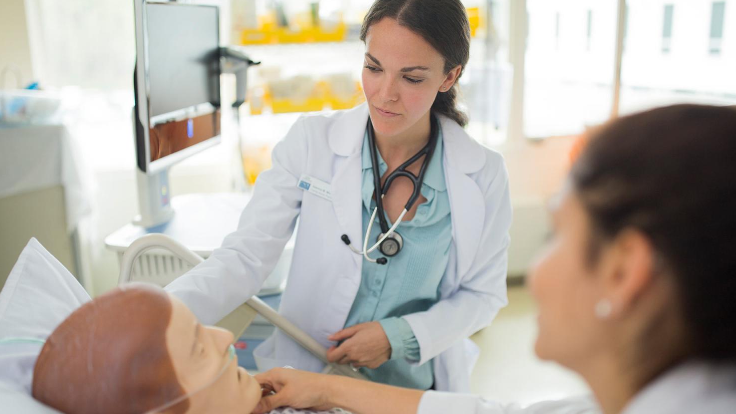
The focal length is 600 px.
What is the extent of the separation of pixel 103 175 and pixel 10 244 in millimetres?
777

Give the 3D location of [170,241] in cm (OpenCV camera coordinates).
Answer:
(-43, 7, 130)

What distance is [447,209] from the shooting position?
149cm

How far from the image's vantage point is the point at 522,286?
3.83 m

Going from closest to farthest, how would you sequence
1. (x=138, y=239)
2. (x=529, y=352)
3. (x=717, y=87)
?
(x=138, y=239) < (x=529, y=352) < (x=717, y=87)

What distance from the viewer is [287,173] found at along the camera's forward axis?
4.89 ft

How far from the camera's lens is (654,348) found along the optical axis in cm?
60

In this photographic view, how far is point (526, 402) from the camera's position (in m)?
2.59

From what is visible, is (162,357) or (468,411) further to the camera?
(468,411)

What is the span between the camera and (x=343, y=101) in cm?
314

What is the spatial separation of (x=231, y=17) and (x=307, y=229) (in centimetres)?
186

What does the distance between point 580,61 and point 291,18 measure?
1.90 metres

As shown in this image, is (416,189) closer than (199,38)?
Yes

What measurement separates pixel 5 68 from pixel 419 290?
2.36 metres

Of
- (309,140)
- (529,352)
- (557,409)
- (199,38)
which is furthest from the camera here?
(529,352)

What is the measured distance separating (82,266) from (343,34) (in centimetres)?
166

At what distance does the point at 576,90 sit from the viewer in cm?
390

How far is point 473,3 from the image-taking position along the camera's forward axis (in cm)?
349

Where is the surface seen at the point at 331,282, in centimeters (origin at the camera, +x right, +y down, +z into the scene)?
(-9, 18, 148)

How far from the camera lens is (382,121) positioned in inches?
56.2

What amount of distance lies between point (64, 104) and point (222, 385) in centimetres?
214

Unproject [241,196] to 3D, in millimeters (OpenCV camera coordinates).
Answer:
(-519, -42, 2471)

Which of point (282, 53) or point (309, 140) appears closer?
point (309, 140)
